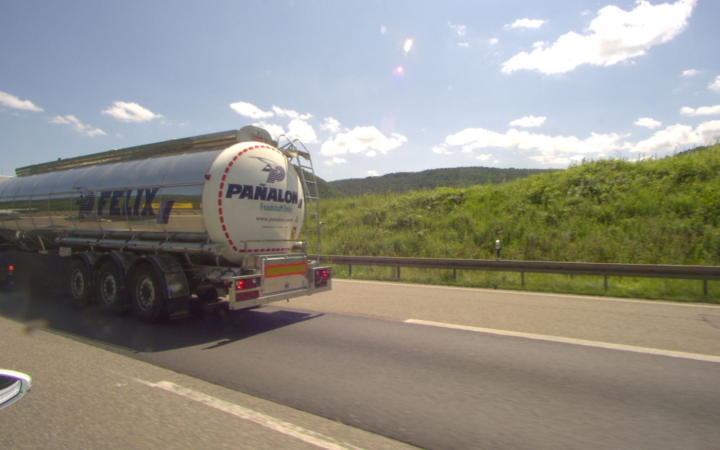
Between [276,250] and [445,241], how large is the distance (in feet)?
36.0

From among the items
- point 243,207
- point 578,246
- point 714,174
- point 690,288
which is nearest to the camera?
point 243,207

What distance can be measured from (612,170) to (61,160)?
65.2ft

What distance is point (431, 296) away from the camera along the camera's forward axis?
9400 millimetres

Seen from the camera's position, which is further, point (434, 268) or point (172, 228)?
point (434, 268)

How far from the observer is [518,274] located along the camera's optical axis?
1231cm

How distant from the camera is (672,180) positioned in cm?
1432

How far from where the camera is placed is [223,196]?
18.8 feet

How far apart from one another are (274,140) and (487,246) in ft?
34.7

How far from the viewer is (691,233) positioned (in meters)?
11.6

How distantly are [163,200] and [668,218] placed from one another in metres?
14.9

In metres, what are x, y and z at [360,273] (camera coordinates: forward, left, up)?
(13.75, -0.03, -1.74)

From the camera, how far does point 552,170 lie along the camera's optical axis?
17.7m

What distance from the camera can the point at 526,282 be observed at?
10.8 m

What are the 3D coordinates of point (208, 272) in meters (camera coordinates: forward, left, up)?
(6.55, 2.65, -0.81)

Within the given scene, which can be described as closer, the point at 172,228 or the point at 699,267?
the point at 172,228

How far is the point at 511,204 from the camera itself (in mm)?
16253

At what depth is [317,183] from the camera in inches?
284

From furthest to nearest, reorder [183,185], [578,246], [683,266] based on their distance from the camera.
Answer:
[578,246], [683,266], [183,185]

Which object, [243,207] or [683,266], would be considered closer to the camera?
[243,207]

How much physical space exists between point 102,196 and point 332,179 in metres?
4.76

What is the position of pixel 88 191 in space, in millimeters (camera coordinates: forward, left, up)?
(8050, 5795, 695)

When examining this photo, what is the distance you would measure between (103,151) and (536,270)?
11479 millimetres
